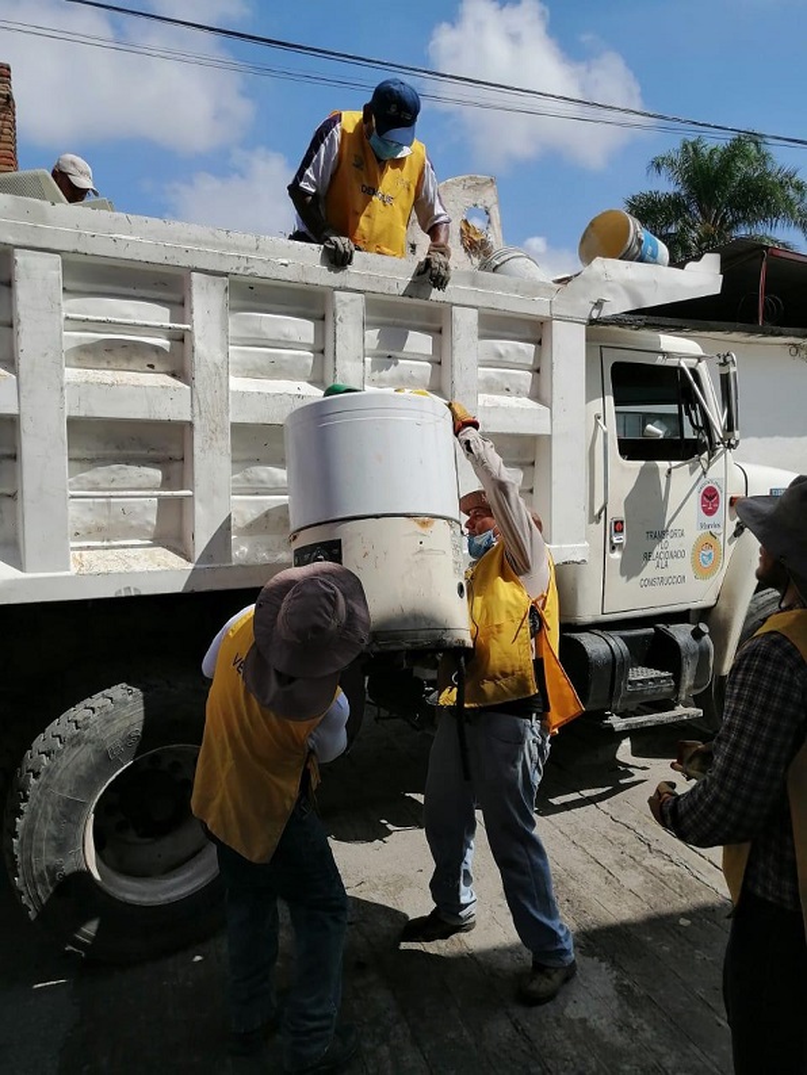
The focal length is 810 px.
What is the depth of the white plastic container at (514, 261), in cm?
380.9
